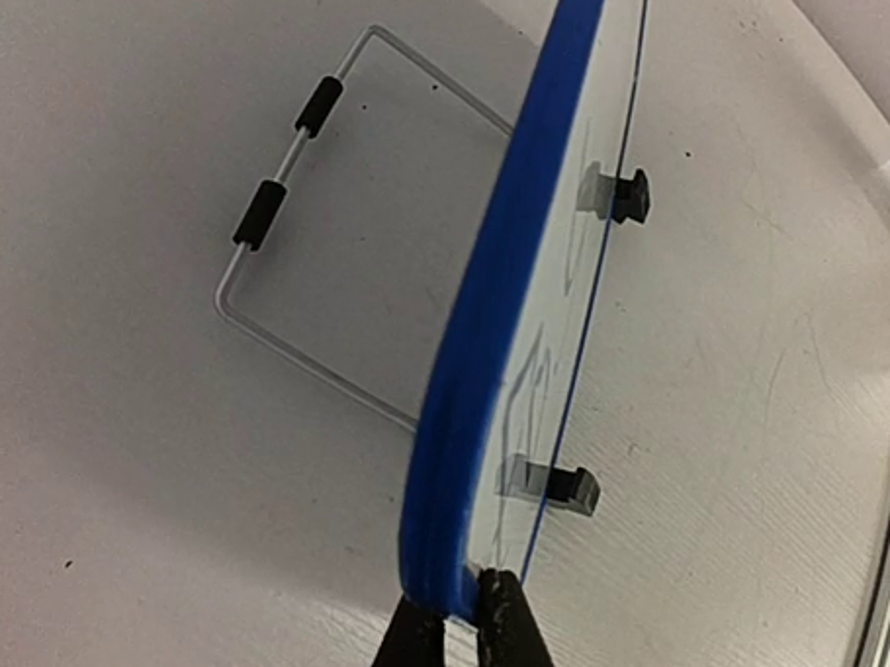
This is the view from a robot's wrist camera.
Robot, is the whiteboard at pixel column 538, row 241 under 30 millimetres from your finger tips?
No
